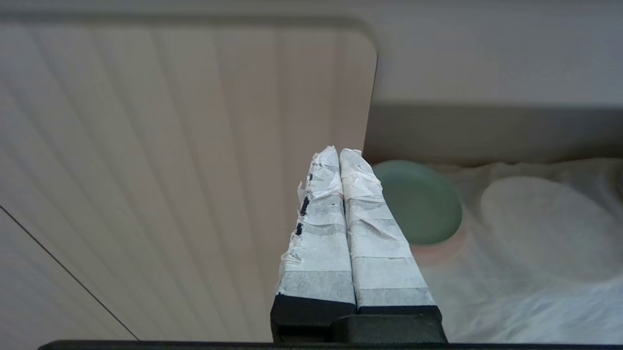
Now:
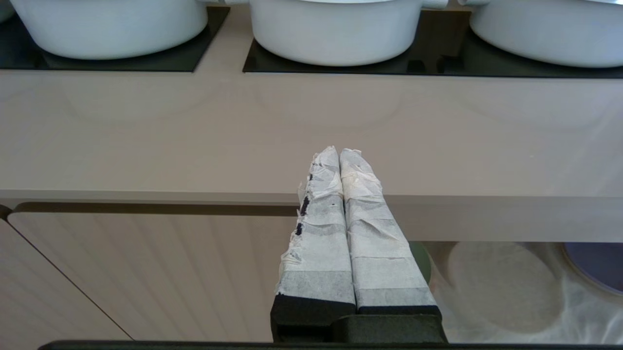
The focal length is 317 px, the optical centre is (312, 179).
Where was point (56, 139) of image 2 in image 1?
out of view
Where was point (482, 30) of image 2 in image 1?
out of view
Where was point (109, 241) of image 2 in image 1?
[49, 55]
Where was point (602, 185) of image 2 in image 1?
out of view
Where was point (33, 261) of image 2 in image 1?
out of view
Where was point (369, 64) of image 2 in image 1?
out of view
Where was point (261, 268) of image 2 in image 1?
[262, 116]
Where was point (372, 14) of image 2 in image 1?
out of view
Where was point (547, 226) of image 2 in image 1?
out of view
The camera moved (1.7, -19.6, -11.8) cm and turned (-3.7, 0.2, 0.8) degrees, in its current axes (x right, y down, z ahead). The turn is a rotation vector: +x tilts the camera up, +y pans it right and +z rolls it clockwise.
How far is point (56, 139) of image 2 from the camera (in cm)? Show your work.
Match in image 1: out of view, so can't triangulate
Depth by eye ~ 39.1 cm
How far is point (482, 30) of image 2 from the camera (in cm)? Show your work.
Match in image 1: out of view, so can't triangulate
Depth by eye ~ 56.1 cm
